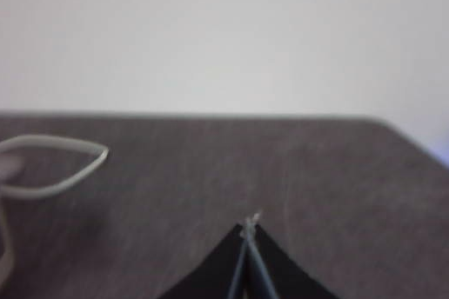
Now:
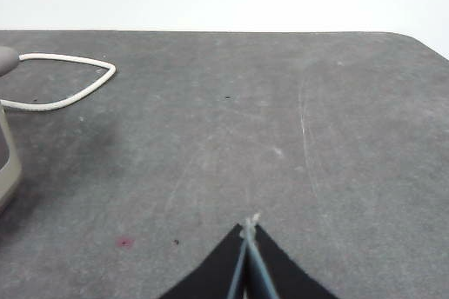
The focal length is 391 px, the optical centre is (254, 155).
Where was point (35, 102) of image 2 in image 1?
[28, 186]
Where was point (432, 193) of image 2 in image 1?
[408, 281]
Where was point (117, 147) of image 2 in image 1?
[107, 234]
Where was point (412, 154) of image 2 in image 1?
[389, 241]
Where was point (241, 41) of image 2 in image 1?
[227, 124]
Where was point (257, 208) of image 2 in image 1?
out of view
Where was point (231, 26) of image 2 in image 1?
[218, 110]
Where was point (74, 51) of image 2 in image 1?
[68, 134]
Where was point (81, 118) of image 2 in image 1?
[73, 203]
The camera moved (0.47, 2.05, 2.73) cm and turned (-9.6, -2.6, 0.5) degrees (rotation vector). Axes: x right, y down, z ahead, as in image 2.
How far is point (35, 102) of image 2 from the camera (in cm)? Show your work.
Same point in image 1: (28, 186)
Lens distortion: small
Without the rotation = (28, 186) rotated by (9.6, 2.6, -0.5) degrees = (51, 122)
Parallax in y = 122 − 102 = 20 px
Pixels from centre = 122 − 155 = -33 px
Depth = (focal length × move down − pixels from centre × move ahead) ÷ parallax = (391 × 2.05 − (-33) × 2.73) ÷ 20 = (801.55 − (-90.09)) ÷ 20 = 891.64 ÷ 20 = 44.6 cm
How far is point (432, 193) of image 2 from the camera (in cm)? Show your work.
Same point in image 1: (408, 281)
Lens distortion: small
Without the rotation = (408, 281) rotated by (9.6, 2.6, -0.5) degrees = (423, 212)
Parallax in y = 212 − 193 = 19 px
Pixels from centre = 212 − 155 = 57 px
Depth = (focal length × move down − pixels from centre × move ahead) ÷ parallax = (391 × 2.05 − 57 × 2.73) ÷ 19 = (801.55 − 155.61) ÷ 19 = 645.94 ÷ 19 = 34.0 cm
